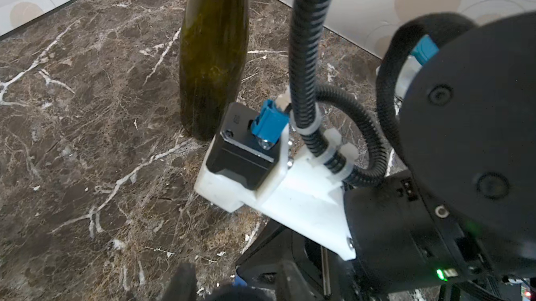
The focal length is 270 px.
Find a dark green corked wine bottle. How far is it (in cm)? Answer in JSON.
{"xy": [215, 28], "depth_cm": 24.8}
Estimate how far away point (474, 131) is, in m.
0.074
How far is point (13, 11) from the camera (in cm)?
46.2
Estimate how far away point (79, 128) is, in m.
0.372
